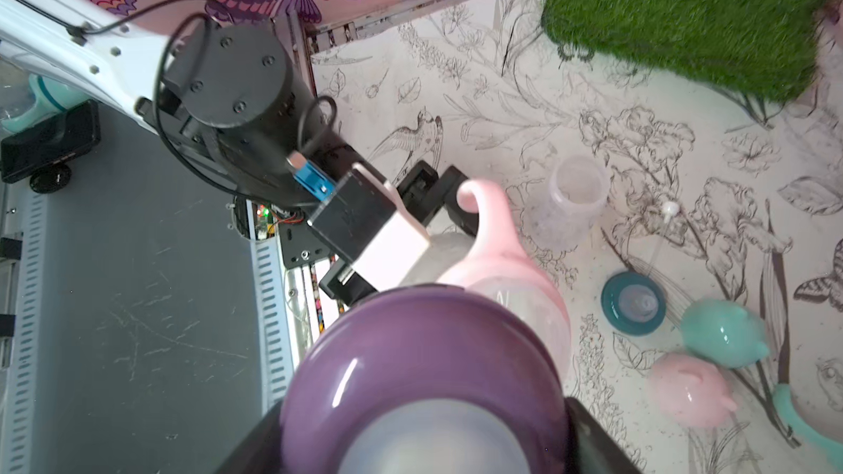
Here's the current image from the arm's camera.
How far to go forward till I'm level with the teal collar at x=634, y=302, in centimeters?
26.0 cm

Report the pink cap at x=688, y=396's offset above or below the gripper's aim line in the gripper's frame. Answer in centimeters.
22.2 cm down

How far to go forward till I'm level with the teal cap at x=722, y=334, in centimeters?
22.2 cm

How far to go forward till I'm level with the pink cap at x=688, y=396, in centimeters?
18.6 cm

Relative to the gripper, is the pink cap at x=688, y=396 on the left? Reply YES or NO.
NO

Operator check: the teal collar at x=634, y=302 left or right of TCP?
right

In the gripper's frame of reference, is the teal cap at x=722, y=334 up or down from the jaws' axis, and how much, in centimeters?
18.1 cm down

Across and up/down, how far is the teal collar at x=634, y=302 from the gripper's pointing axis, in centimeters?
23.3 cm to the right; 17.4 cm down

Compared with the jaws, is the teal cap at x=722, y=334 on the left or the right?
right

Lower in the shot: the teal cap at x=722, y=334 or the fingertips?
the fingertips

